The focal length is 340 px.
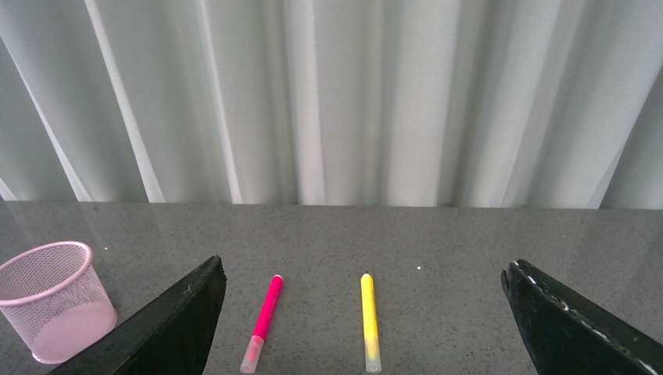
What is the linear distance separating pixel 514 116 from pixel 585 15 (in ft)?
0.55

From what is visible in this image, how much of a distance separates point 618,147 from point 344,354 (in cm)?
55.4

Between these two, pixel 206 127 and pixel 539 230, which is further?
pixel 206 127

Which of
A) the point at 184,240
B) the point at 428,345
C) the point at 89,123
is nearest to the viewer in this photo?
the point at 428,345

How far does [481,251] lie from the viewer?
0.52 metres

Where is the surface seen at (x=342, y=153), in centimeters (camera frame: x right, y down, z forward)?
(1.5, -6.2, 59.2)

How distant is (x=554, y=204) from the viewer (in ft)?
2.12

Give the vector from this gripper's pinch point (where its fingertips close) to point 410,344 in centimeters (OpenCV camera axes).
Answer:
(7.8, 14.9, 27.9)

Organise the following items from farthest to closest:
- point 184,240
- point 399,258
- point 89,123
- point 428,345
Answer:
point 89,123
point 184,240
point 399,258
point 428,345

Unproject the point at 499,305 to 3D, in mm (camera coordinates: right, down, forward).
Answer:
(207, 144, 427)

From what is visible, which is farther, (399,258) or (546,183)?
(546,183)

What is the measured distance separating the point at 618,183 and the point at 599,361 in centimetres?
72.3

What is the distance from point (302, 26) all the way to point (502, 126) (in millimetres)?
354

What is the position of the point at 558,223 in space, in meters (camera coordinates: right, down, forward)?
(0.385, 0.059, 0.583)

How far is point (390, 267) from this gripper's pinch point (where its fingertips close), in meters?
0.41

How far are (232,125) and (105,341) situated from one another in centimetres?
53.3

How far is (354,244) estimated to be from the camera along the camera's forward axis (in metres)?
0.55

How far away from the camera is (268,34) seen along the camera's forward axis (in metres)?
0.54

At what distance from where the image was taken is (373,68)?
545 mm

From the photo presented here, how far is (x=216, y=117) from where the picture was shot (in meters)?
0.57

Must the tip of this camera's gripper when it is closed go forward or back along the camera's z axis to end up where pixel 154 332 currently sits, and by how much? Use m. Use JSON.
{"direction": "back", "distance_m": 0.033}

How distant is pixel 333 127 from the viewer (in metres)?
0.56

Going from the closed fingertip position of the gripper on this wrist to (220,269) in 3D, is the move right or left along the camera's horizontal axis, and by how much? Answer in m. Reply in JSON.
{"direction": "left", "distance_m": 0.040}

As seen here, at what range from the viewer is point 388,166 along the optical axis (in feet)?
2.02

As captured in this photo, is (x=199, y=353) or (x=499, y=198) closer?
(x=199, y=353)

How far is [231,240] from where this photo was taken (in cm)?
56.4

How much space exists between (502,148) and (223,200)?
0.53m
